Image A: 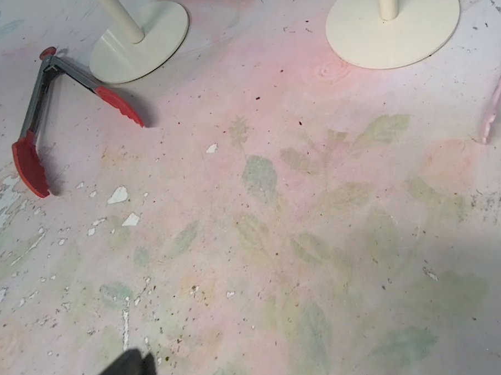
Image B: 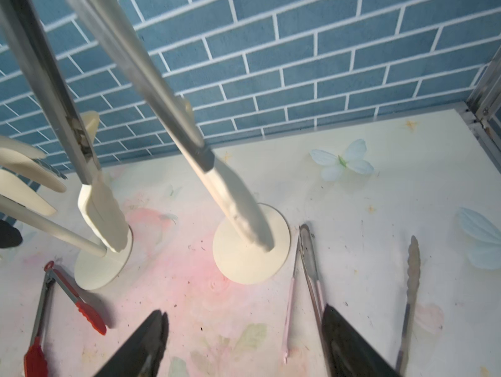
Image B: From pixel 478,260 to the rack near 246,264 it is 12.5 inches.
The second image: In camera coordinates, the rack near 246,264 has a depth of 14.2 inches.
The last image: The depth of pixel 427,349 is 10.2 inches.
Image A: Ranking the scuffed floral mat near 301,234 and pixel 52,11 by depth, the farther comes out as pixel 52,11.
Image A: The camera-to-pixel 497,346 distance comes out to 8.5 inches.
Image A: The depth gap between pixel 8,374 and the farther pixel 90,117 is 4.8 inches.
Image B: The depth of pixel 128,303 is 14.6 inches.
